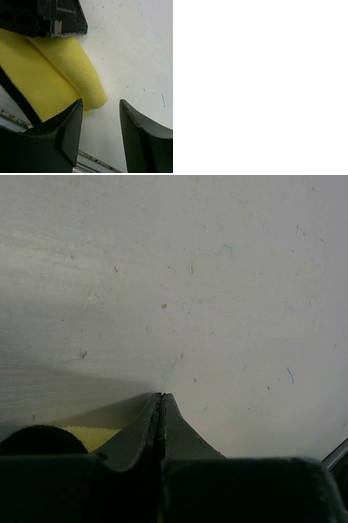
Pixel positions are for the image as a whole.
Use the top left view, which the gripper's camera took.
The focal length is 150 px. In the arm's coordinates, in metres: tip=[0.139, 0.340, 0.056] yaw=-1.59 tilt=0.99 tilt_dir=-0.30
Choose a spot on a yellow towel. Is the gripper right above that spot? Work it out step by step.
Yellow towel: at (36, 79)
Going straight down, the gripper lands at: (90, 101)
Gap right in the picture: about -0.062 m
Gap up in the picture: about 0.026 m
Picture right, in the arm's axes = (cos(yaw), sin(yaw)) = (cos(-1.59), sin(-1.59)) = (-0.019, -1.000)
Picture up, in the arm's axes = (-sin(yaw), cos(yaw)) = (1.000, -0.019)
Move = gap right * picture right + gap up * picture up = -0.062 * (-0.019, -1.000) + 0.026 * (1.000, -0.019) = (0.027, 0.062) m
Goal = tip + move = (0.139, 0.340) + (0.027, 0.062) = (0.166, 0.402) m
Distance to move = sqrt(0.027^2 + 0.062^2) = 0.068 m
Lined up (within 0.02 m)? 0.068 >= 0.02, so no
